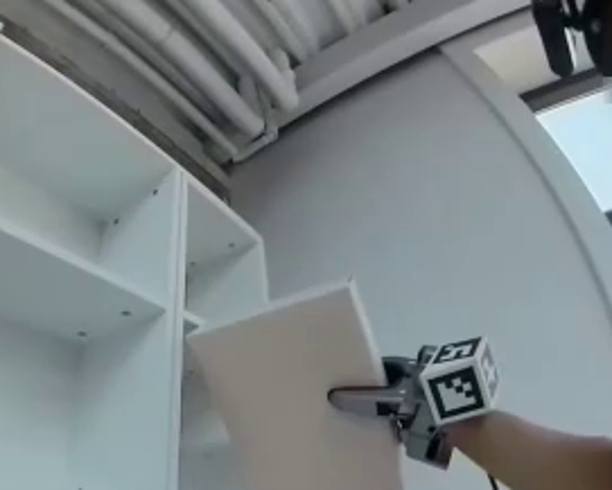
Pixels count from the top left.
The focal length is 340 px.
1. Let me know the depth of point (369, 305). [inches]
Approximately 40.0 inches.
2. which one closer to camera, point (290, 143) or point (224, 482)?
Point (224, 482).
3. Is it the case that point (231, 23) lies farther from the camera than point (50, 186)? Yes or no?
Yes.
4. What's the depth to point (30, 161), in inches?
Approximately 20.4 inches.
